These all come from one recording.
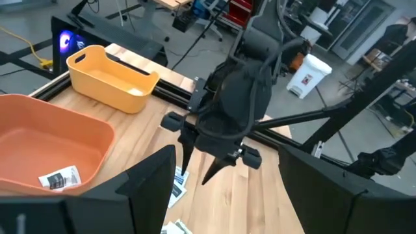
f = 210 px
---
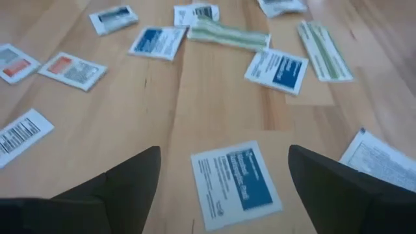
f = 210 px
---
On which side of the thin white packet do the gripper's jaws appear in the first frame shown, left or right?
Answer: right
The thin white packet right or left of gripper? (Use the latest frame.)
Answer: left
